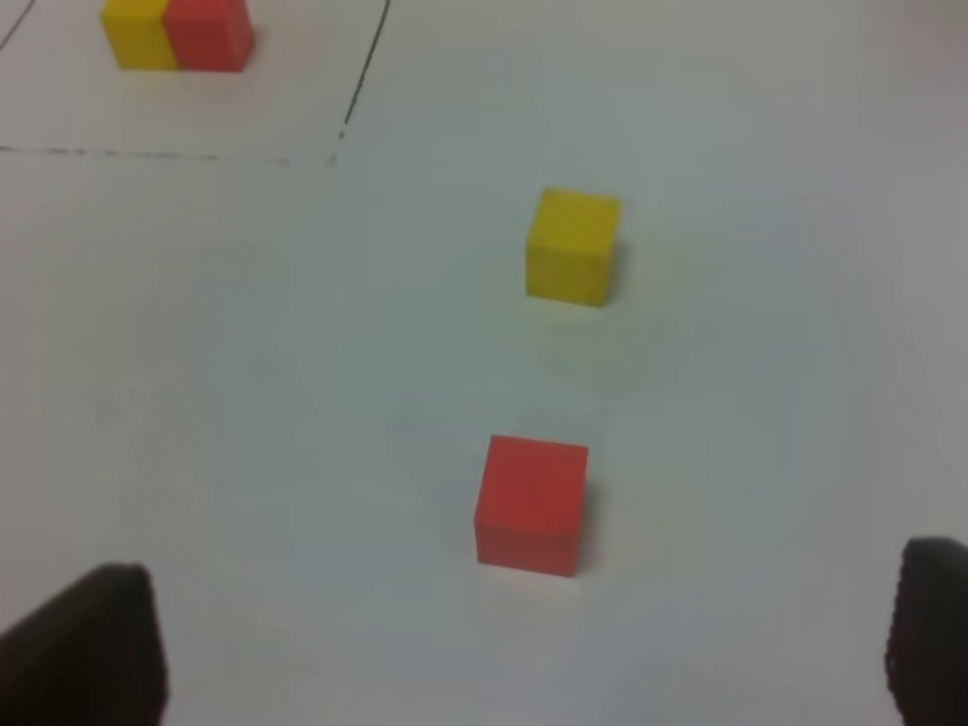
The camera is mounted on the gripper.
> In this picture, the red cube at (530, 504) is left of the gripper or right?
right
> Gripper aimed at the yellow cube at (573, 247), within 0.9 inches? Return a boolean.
False
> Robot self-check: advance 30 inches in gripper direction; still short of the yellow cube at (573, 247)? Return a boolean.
False
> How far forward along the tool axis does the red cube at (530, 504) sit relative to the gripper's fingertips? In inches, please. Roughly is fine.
8
